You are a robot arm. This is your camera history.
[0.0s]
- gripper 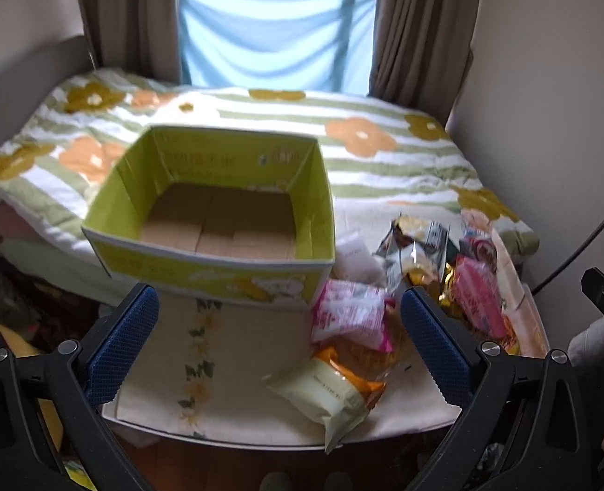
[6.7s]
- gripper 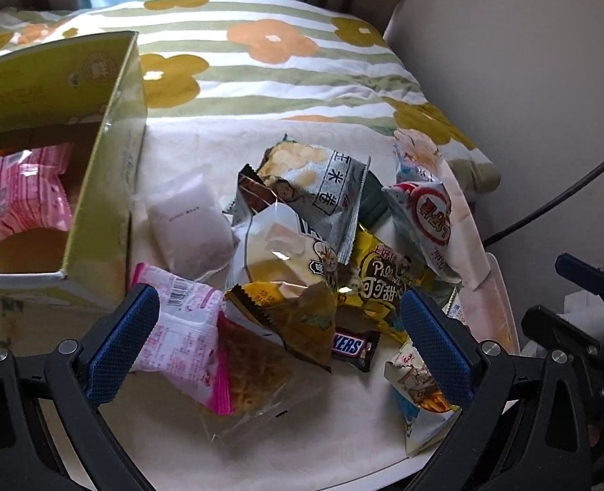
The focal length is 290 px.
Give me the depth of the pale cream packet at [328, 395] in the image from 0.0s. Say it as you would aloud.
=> Twenty-eight centimetres
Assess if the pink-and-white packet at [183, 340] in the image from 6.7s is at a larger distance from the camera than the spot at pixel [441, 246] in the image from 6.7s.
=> Nope
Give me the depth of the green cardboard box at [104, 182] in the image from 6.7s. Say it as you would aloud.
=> Sixteen centimetres
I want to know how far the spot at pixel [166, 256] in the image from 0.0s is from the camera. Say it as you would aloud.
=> Twenty-eight centimetres
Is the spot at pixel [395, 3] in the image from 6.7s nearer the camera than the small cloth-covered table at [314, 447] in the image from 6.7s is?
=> Nope
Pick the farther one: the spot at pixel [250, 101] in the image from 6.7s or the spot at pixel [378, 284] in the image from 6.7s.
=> The spot at pixel [250, 101] in the image from 6.7s
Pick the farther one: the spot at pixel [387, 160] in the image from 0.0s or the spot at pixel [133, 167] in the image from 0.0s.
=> The spot at pixel [387, 160] in the image from 0.0s
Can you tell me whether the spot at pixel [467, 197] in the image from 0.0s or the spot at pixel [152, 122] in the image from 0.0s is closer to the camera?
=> The spot at pixel [467, 197] in the image from 0.0s
